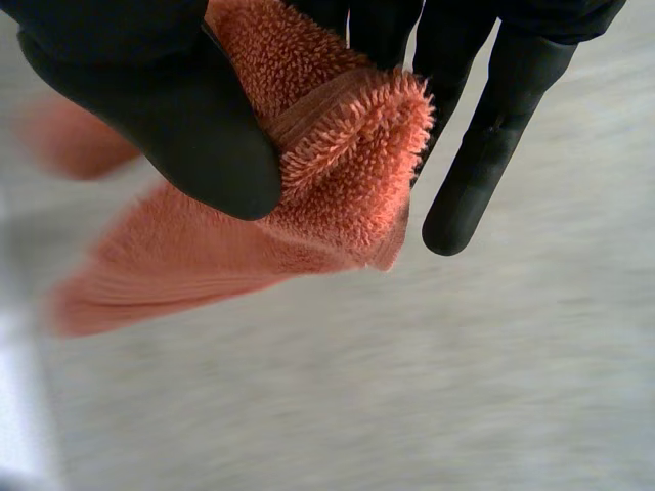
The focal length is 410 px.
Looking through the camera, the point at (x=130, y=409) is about twenty-three inches away.
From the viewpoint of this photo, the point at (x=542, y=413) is twenty-six inches away.
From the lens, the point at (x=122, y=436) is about twenty-three inches away.
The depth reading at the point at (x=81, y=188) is twenty-three inches.
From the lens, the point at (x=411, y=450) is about twenty-five inches away.
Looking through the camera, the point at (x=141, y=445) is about twenty-three inches away.
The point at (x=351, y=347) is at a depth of twenty-four inches.
